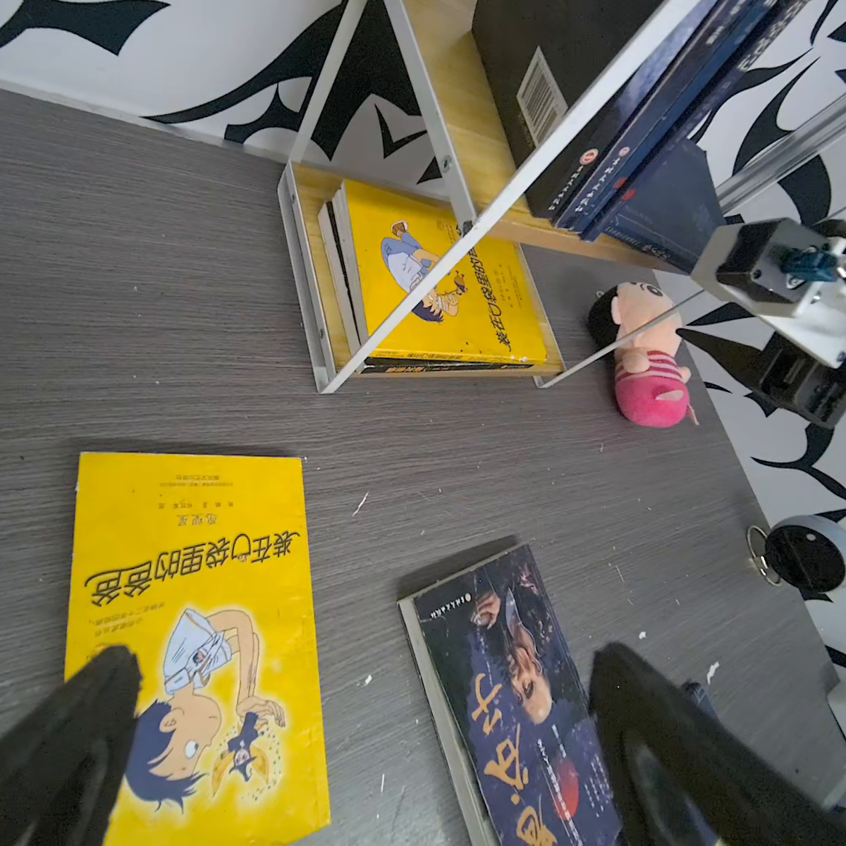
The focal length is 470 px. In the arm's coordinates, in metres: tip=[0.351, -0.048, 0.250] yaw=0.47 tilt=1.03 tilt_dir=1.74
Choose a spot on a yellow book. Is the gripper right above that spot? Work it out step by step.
Yellow book: pixel (194, 622)
Where the gripper would land: (180, 679)
Gap right in the image ≈ 0.003 m
Gap up in the image ≈ 0.028 m
Image right, in the arm's axes = (cos(yaw), sin(yaw)) = (cos(0.47), sin(0.47)) = (0.892, 0.453)
Image up, in the arm's axes = (-sin(yaw), cos(yaw)) = (-0.453, 0.892)
Move = gap right × image right + gap up × image up = 0.003 × (0.892, 0.453) + 0.028 × (-0.453, 0.892) = (-0.010, 0.026) m
New position = tip + move = (0.351, -0.048) + (-0.010, 0.026) = (0.341, -0.022) m
Length of the move = √((-0.010)² + 0.026²) = 0.028 m
Lined up (within 0.02 m)? 0.028 ≥ 0.02, so no
